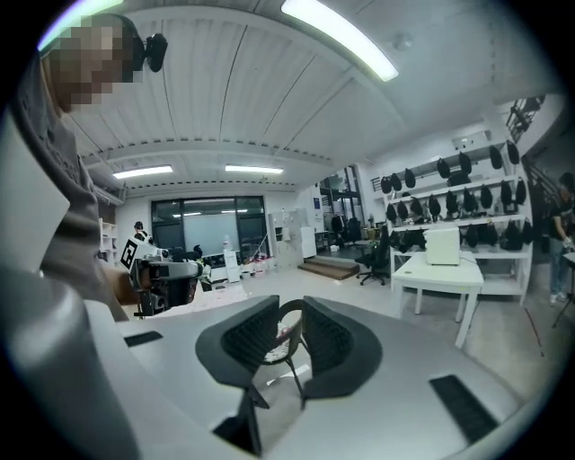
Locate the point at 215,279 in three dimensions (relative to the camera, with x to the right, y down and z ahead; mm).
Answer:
(-2179, 1400, 3505)

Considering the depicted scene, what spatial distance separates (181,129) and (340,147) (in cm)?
302.7

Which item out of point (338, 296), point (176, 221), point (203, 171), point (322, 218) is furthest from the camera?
point (322, 218)

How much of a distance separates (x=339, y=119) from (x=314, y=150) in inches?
37.73

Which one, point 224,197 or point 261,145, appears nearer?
point 261,145

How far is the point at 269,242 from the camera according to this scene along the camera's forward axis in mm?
4511

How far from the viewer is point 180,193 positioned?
3.292m

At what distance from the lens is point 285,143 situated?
7.643ft

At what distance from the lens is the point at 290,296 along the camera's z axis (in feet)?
7.797

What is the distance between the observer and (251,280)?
3465mm

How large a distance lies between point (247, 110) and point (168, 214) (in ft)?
12.216

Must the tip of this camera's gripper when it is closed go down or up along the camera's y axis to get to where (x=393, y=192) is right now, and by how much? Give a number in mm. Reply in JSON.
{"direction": "up", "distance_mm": 632}

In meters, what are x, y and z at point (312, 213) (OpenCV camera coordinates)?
(0.824, -0.692, 5.153)

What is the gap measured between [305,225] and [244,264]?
2533 mm

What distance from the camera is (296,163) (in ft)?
10.705

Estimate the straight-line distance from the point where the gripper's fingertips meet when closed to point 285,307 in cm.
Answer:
108.4

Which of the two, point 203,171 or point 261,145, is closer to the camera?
point 261,145

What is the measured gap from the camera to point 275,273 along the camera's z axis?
3869 millimetres

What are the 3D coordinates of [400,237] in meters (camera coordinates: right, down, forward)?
(1.570, 0.090, 1.642)

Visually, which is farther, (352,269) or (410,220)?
(352,269)

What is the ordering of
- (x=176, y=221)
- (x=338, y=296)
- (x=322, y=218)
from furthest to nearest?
1. (x=322, y=218)
2. (x=176, y=221)
3. (x=338, y=296)

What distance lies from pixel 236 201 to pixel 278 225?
5.347 ft

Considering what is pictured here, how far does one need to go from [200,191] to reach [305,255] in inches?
151.04

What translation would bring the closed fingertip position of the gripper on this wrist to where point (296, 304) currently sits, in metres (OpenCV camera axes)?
(0.049, 0.525, 0.897)

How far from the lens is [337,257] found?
395.7 centimetres

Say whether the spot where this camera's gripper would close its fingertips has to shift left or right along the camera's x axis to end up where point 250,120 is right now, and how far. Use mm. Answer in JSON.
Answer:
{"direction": "left", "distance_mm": 598}

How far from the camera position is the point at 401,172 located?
5.009 feet
